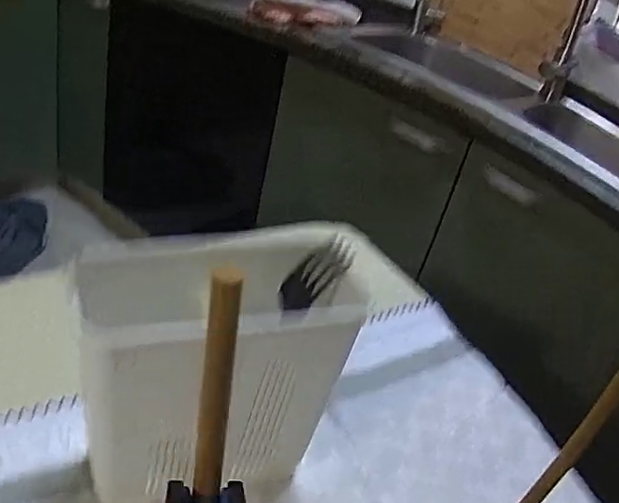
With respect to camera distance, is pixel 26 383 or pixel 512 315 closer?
pixel 26 383

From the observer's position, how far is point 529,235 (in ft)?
2.959

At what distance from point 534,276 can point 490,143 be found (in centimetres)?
22.4

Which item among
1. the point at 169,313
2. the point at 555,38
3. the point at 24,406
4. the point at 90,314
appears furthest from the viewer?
the point at 555,38

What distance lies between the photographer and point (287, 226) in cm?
127.6

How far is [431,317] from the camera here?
562mm

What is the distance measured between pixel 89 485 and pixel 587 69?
1376 millimetres

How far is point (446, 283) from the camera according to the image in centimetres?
104.2

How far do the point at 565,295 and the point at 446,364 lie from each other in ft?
1.569

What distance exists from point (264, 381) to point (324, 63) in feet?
2.888

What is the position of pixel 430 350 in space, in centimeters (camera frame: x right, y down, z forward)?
(11.2, 8.7, 52.1)

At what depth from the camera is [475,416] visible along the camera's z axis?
0.466m

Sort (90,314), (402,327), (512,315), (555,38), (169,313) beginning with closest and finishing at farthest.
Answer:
(90,314) < (169,313) < (402,327) < (512,315) < (555,38)

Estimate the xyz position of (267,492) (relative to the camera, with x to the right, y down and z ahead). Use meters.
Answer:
(-0.025, 0.158, 0.360)

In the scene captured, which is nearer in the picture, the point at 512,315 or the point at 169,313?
the point at 169,313

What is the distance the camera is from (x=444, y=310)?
3.492ft

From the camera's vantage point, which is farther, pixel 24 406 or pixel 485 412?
pixel 485 412

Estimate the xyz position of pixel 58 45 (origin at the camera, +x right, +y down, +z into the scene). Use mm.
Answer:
(-745, -680, 1627)

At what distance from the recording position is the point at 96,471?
0.297 meters

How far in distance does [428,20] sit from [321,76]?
0.476 metres

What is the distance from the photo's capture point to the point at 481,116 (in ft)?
3.000

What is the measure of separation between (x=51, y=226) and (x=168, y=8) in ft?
2.906

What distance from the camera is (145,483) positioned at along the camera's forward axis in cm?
31.1
